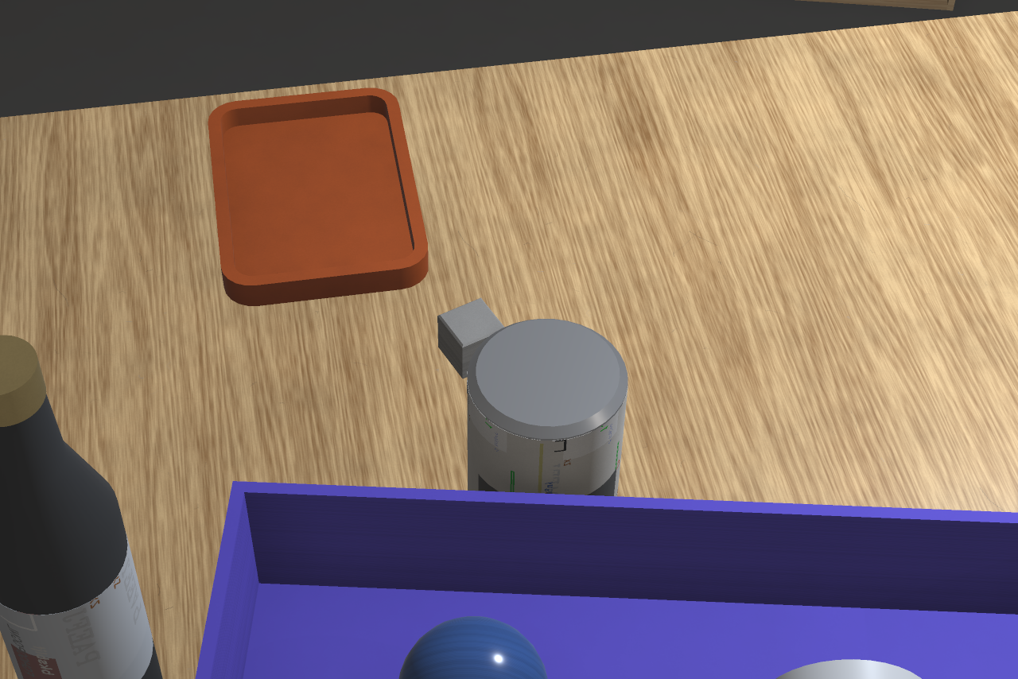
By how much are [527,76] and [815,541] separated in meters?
0.43

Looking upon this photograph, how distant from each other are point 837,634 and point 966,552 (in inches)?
2.91

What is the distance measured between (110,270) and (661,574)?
37.6cm

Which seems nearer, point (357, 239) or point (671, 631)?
point (671, 631)

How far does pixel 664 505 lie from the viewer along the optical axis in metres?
0.77

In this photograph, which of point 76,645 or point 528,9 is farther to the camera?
point 528,9

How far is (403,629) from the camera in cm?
81.2

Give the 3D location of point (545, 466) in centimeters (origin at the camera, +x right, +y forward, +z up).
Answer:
(1.6, 77.5, -5.7)

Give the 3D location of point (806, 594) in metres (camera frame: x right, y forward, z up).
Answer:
(0.142, 0.817, -0.122)

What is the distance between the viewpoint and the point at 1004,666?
802 mm

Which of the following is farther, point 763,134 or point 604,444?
point 763,134

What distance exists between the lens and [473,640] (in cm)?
73.1

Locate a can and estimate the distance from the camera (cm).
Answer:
[545,410], 76.6 cm

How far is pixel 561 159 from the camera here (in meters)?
1.05

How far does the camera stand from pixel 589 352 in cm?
79.1

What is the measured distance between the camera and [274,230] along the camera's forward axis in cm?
99.8

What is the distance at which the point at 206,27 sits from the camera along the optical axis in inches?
95.62

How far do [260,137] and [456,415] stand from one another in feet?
0.83
